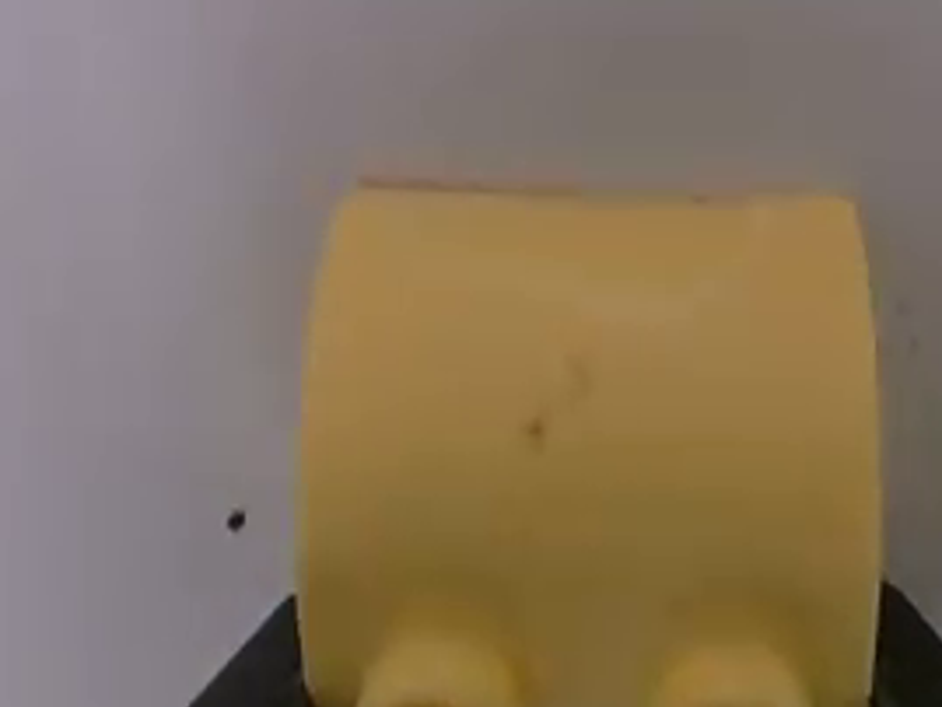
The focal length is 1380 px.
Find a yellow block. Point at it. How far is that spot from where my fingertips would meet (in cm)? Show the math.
Where the fingertips would meet: pixel (595, 666), depth ≈ 9.5 cm
Yellow block: pixel (590, 397), depth ≈ 7.4 cm
Ahead = object depth - fingertip depth = 7.4 - 9.5 = -2.1 cm
Right of the fingertips ≈ 0.0 cm
Down from the fingertips ≈ -2.2 cm
Distance = √(ahead² + right² + down²) = √((-2.1)² + 0.0² + (-2.2)²) = 3.0 cm
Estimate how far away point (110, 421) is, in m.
0.10
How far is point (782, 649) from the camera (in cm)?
7.3
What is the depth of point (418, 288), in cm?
7.8
